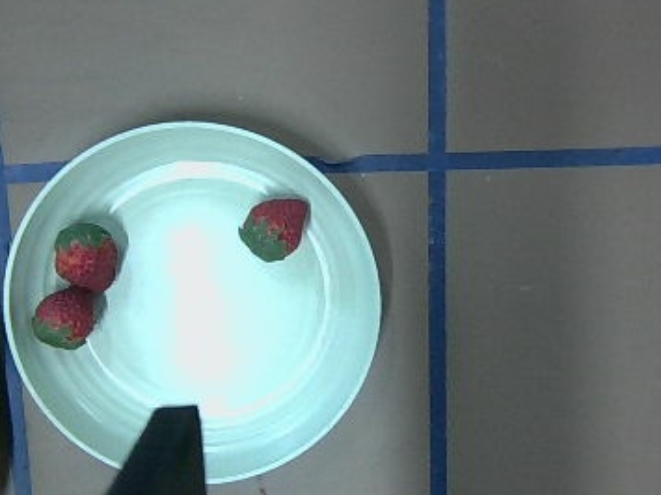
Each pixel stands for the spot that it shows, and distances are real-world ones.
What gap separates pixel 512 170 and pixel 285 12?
14.9 centimetres

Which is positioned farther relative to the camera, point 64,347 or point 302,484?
point 302,484

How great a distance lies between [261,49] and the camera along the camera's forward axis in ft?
1.528

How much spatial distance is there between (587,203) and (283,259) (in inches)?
6.71

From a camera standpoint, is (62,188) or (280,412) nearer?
(62,188)

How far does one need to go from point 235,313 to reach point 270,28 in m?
0.156

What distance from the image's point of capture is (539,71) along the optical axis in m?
0.461

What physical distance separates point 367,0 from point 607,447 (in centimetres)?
28.9

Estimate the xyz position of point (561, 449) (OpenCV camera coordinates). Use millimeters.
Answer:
(134, 118, 503)

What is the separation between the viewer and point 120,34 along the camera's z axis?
18.41 inches

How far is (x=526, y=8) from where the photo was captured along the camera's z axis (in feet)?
1.493

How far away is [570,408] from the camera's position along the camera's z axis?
0.498 metres

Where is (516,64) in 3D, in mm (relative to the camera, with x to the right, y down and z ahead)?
(100, -99, 461)

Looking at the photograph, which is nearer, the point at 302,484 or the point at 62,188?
the point at 62,188

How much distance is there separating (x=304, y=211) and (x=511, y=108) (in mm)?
125

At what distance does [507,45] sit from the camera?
18.08 inches

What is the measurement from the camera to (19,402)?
1.673 feet

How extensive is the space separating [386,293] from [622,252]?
0.442ft

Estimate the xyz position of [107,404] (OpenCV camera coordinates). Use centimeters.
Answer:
(-12.2, 8.6, 49.5)

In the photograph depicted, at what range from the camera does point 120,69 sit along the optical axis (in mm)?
471

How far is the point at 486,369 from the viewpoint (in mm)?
496
